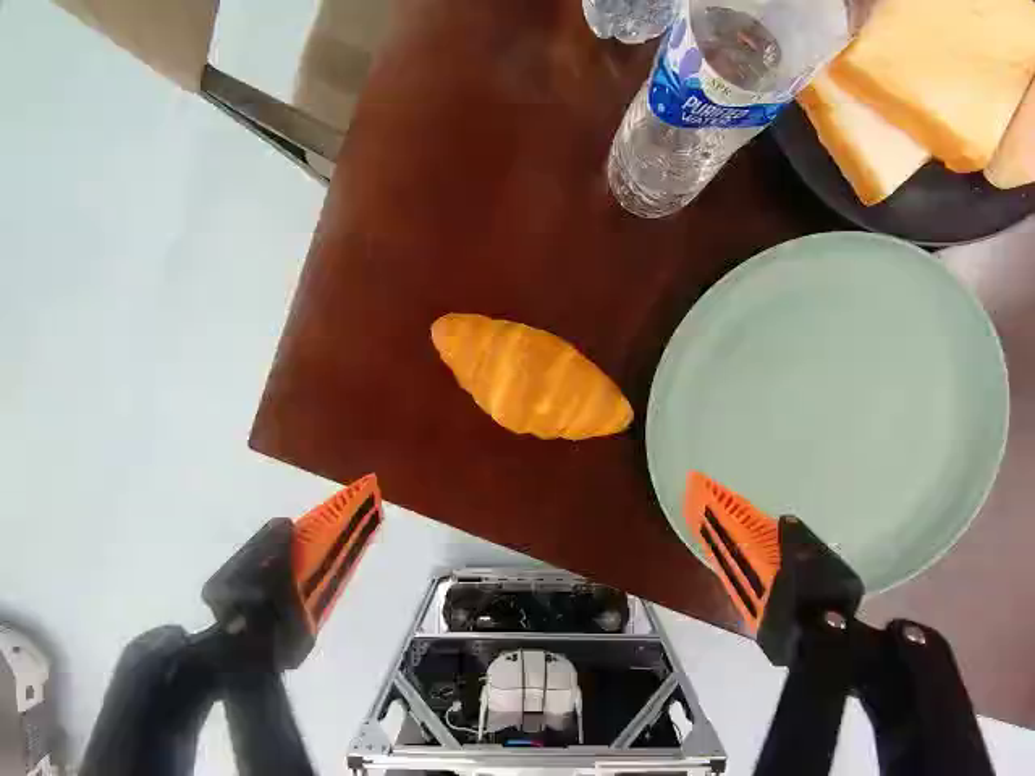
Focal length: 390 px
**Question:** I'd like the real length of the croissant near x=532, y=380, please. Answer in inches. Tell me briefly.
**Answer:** About 5.5 inches.

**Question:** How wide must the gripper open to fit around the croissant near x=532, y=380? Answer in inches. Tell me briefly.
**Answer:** It measures about 2.7 inches.

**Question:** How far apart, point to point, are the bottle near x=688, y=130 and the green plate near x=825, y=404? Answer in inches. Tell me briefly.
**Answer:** Roughly 8.5 inches in a straight line.

